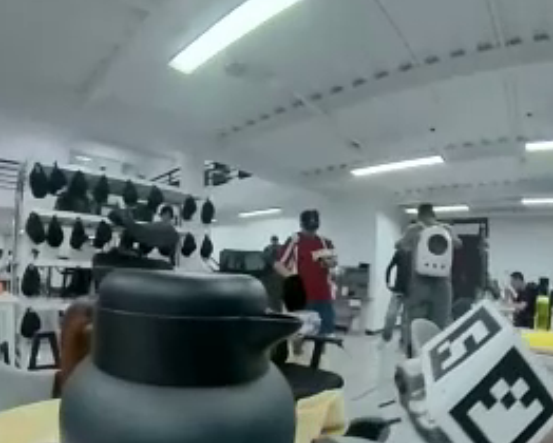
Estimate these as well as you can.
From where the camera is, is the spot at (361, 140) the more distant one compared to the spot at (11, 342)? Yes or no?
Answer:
Yes.
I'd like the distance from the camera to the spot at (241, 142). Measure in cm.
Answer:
432
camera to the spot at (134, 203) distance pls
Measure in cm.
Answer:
287
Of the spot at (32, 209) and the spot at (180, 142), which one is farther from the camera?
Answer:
spot at (180, 142)
